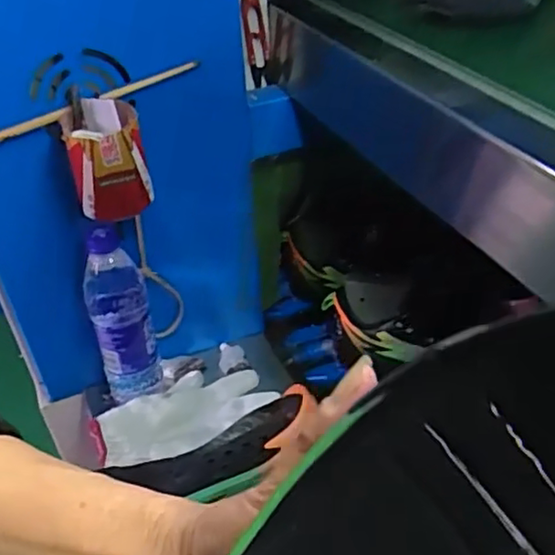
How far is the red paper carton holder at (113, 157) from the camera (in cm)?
57.1
